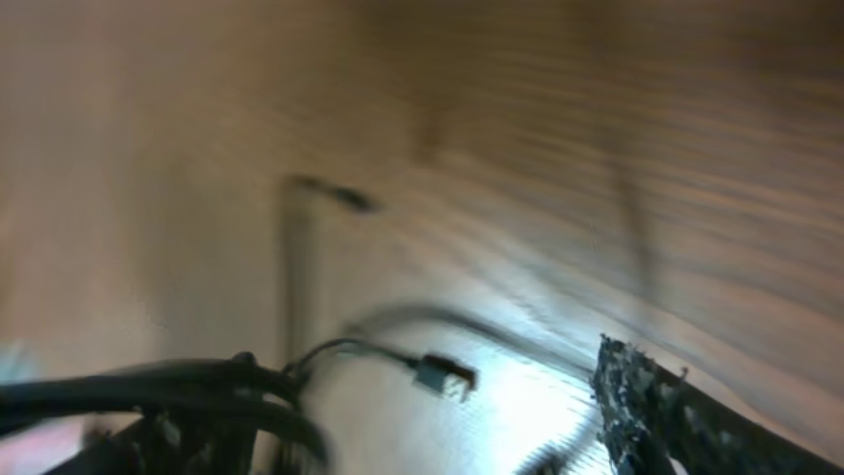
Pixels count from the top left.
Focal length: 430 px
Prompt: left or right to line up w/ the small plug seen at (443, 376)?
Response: right

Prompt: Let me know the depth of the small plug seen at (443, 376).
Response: 248 millimeters

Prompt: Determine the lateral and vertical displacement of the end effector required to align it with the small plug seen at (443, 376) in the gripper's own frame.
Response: 14 millimeters to the right, 107 millimeters down

